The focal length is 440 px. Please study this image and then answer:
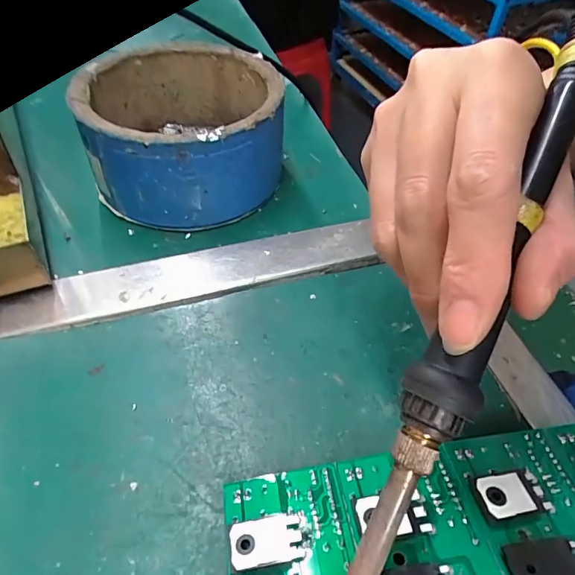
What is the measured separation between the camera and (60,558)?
0.161 metres

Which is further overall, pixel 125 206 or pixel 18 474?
pixel 125 206

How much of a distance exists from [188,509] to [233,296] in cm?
10.5

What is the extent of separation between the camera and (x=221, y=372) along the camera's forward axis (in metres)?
0.212

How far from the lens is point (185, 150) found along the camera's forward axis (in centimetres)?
22.1

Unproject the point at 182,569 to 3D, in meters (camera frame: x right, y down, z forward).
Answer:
(-0.038, 0.103, 0.160)

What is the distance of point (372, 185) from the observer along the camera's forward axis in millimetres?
155

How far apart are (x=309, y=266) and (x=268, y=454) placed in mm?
105

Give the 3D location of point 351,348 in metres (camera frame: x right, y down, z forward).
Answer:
(0.032, 0.031, 0.222)

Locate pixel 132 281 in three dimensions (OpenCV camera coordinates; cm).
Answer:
(-8.4, -0.3, 23.6)

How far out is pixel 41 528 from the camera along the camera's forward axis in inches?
6.60

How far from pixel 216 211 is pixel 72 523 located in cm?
16.7

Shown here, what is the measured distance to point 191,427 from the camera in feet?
0.635

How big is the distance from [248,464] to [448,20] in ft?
5.496

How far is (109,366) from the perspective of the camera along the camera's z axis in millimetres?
211

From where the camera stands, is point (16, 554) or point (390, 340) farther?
point (390, 340)

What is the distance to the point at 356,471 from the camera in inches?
6.67

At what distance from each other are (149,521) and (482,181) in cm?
16.7

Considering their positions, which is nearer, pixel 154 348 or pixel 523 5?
pixel 154 348

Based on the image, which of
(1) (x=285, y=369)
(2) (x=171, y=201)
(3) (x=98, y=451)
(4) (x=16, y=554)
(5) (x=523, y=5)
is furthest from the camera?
(5) (x=523, y=5)

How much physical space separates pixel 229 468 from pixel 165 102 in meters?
0.256

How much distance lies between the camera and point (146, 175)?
23.2 cm

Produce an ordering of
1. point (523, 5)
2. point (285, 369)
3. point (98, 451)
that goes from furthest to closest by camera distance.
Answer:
point (523, 5)
point (285, 369)
point (98, 451)
